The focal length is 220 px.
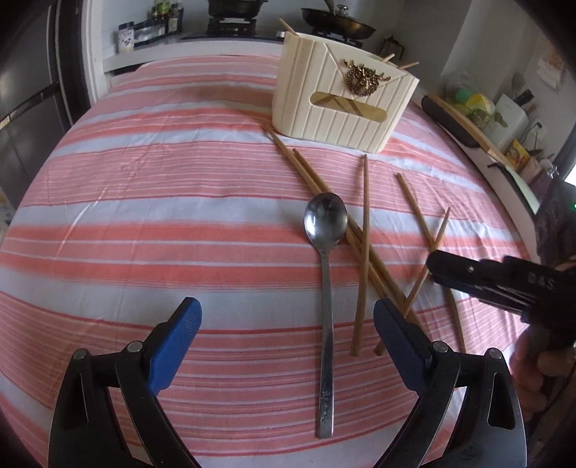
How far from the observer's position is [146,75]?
1.096 feet

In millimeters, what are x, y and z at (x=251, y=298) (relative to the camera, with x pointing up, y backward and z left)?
(-39, -140, 23)

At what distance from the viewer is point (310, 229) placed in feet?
0.556

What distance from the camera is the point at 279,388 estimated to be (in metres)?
0.111

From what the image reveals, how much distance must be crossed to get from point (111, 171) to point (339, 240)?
0.782 ft

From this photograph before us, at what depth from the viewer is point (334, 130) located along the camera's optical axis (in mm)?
244

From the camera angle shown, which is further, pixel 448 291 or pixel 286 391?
pixel 448 291

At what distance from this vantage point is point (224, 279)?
14.4 centimetres

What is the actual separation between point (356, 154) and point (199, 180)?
19.0 centimetres

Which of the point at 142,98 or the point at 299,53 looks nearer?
the point at 299,53

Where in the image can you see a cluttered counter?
(504, 119)

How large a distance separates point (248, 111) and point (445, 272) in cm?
29.9

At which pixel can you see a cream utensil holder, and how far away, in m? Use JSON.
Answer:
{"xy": [342, 97], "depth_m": 0.206}

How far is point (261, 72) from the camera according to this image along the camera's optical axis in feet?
1.296

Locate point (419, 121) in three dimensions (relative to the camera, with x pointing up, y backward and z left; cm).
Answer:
(30.1, -44.1, -34.4)

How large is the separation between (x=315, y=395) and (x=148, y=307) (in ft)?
0.392

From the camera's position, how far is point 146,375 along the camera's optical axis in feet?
0.181

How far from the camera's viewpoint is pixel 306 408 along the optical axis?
0.106 m

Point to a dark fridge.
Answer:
(25, 107)

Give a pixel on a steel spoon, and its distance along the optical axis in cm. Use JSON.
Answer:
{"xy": [327, 306], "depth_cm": 14.7}

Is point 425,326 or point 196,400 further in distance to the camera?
point 425,326

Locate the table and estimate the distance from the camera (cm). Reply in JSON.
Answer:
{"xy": [143, 215], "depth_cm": 15.5}
